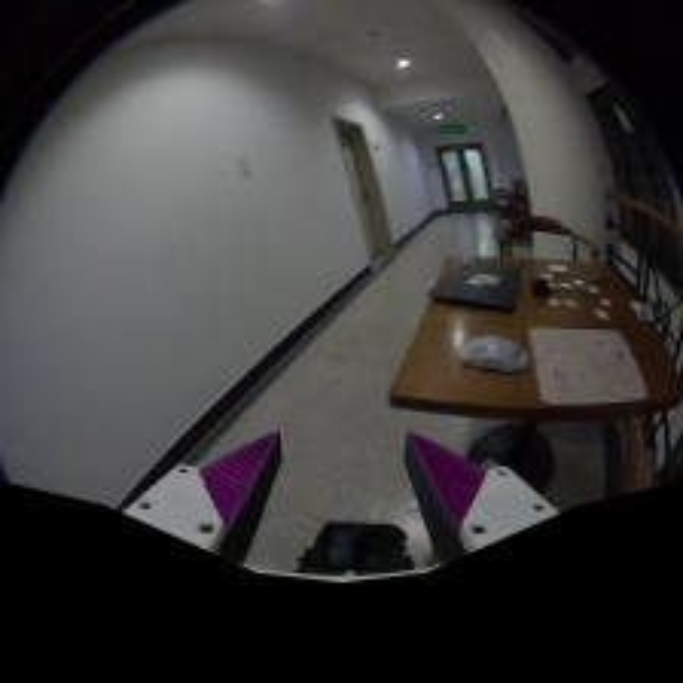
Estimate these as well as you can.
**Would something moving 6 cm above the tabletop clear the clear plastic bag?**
Yes.

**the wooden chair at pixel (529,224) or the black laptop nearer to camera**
The black laptop.

